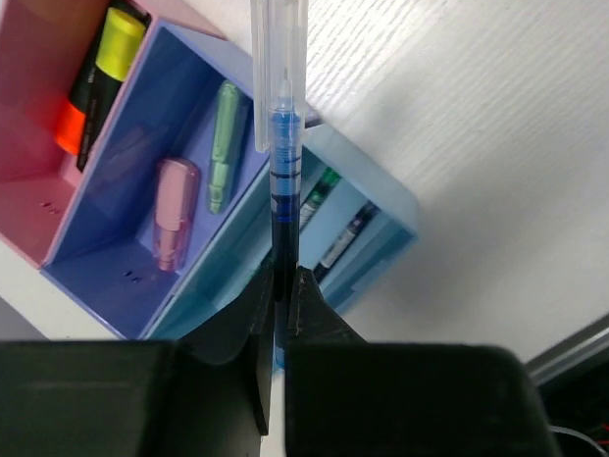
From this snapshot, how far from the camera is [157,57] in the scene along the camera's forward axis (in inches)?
7.03

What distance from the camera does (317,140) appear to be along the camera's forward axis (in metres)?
0.18

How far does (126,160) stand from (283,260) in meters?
0.14

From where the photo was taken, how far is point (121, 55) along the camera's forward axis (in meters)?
0.22

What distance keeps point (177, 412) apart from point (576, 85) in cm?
23.7

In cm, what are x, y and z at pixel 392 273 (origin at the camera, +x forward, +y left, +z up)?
(25.4, -5.8, -2.9)

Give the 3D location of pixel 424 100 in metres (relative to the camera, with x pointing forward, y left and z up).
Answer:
(0.217, -0.067, 0.072)

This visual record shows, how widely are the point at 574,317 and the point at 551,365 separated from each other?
0.04m

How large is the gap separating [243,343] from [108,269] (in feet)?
0.71

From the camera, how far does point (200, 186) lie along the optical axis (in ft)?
0.86

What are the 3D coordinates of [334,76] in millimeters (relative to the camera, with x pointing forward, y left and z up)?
(224, -18, 89)

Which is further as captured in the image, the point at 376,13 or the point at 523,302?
the point at 523,302

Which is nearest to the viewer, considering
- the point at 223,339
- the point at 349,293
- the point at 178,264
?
the point at 223,339

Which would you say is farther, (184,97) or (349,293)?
(184,97)

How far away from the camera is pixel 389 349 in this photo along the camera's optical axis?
0.111ft

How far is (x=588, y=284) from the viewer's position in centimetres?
22.6

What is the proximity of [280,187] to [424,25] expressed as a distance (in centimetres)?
14.4

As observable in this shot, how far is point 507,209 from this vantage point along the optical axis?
0.22 metres

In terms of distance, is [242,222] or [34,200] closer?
[242,222]

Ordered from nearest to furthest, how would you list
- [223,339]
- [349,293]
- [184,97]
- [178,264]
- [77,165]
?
[223,339], [349,293], [184,97], [77,165], [178,264]

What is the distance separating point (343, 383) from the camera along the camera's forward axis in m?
0.03

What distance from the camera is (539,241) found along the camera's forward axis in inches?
8.86

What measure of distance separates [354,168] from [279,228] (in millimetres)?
71
